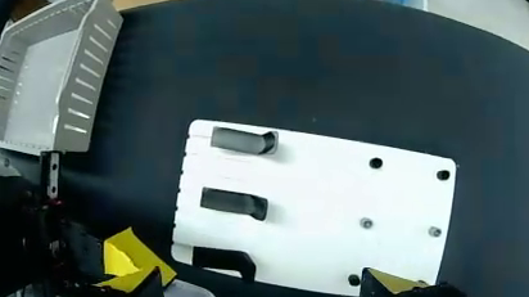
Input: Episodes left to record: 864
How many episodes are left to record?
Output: 864 episodes
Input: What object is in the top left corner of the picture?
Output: A slotted plastic basket
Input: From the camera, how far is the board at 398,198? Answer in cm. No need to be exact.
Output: 25 cm
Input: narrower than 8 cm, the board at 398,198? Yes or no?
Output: No
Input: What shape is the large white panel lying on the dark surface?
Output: It is roughly rectangular with rounded corners.
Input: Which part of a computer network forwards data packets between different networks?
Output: A router
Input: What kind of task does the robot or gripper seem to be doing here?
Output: Handling or assembling parts on a panel
